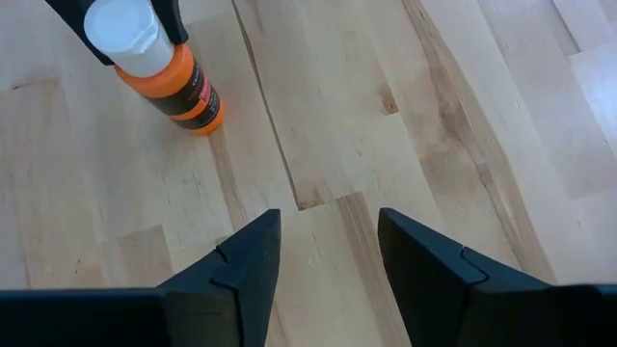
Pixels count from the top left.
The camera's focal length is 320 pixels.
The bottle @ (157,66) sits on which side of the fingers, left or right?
left
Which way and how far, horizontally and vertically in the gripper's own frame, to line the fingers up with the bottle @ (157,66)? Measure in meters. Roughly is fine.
left: 0.08 m; up: 0.05 m
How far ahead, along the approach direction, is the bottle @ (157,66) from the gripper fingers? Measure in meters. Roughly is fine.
0.05 m
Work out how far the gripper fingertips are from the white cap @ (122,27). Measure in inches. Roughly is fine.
4 in
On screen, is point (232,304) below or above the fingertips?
below
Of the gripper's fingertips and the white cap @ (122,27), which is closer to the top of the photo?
the white cap @ (122,27)
